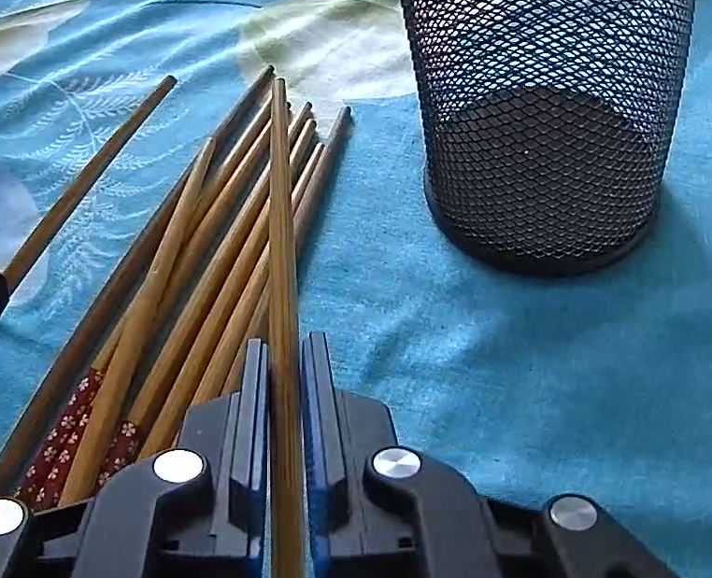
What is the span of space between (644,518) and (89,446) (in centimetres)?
14.8

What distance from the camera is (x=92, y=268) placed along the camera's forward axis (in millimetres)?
201

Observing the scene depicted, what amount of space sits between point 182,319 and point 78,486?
0.061 metres

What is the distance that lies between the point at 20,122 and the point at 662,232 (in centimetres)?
31.8

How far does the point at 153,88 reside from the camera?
0.259 m

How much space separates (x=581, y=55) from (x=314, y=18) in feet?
0.652

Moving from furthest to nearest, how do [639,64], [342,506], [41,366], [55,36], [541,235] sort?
[55,36], [41,366], [541,235], [639,64], [342,506]

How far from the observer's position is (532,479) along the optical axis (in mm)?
132

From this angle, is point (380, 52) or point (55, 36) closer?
point (380, 52)

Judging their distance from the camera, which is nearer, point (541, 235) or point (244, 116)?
point (541, 235)

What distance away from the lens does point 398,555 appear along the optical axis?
7.3cm

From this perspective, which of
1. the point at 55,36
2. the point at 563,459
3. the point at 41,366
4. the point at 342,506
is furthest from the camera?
the point at 55,36

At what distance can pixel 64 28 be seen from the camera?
33.5cm

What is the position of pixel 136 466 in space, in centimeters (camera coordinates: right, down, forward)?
(-3.2, 2.8, 7.9)

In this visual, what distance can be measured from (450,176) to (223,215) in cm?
8.4

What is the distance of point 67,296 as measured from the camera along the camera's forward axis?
0.194 meters

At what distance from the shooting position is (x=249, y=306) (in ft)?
0.564

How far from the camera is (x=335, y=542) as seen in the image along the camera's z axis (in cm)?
7.4

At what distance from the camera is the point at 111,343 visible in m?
0.172

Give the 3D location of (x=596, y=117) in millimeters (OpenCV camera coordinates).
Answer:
(56, -37, 120)

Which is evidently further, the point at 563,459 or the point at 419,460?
the point at 563,459

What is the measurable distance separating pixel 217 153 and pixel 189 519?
0.172 metres

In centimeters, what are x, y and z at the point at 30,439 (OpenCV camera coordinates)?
(-10.1, 5.1, 15.7)
